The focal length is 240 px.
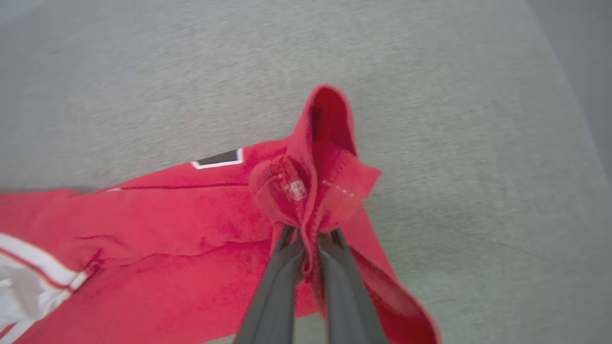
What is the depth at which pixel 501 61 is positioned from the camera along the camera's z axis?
0.17 meters

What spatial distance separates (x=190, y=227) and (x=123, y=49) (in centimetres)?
18.3

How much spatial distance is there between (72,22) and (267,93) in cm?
23.9

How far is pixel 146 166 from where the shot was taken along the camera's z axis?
184 millimetres

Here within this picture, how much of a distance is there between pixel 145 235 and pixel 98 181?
0.07 m

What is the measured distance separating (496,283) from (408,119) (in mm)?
120

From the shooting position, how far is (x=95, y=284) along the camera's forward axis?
162 mm

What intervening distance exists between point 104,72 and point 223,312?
22.7 centimetres

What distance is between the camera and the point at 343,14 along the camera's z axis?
7.76 inches

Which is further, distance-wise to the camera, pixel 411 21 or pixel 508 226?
pixel 411 21

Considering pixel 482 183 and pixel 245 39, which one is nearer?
pixel 482 183

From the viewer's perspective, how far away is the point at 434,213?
0.16 metres

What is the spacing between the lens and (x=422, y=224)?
159 mm

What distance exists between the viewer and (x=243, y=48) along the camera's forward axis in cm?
19.8

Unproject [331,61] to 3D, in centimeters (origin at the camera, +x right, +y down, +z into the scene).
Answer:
(2.0, -8.6, 18.7)

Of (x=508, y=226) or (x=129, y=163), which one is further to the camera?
(x=129, y=163)

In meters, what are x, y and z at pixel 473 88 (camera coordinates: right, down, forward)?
(0.122, -0.061, 0.172)

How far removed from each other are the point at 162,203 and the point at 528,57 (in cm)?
28.5

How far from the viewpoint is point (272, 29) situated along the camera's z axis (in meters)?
0.20

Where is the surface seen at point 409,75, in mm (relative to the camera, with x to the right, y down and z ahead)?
(79, -72, 179)

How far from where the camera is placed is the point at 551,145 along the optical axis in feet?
0.52
